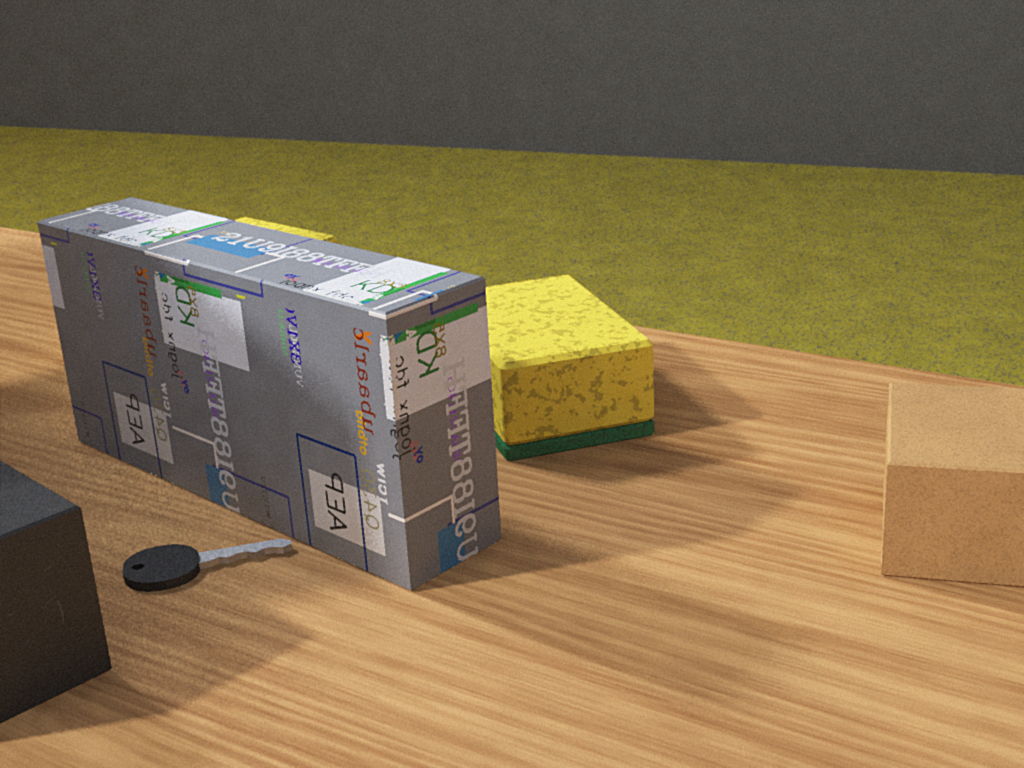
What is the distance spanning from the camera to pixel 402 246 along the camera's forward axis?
9.707 ft

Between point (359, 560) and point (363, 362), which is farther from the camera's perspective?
point (359, 560)

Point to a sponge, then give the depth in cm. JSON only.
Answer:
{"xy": [564, 370], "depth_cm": 48.8}

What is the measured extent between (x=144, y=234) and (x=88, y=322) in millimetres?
47

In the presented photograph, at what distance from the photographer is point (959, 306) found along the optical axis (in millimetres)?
2408

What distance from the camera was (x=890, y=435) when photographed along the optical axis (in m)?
0.41

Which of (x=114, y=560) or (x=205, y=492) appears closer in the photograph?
(x=114, y=560)

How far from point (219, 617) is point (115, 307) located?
13.4 cm

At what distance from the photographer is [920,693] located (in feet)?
1.15

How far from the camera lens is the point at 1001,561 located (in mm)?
394

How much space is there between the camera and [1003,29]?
124.17 inches

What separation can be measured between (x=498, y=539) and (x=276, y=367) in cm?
9.0

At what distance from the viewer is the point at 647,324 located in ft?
7.89

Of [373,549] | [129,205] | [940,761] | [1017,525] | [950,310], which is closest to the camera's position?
[940,761]

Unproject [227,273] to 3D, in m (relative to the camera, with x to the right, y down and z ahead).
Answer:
(-0.090, -0.035, 0.425)

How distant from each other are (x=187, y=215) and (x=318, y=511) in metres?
0.13

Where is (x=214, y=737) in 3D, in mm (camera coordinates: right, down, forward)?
(-77, 91, 349)

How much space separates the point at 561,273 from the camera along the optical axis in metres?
2.71
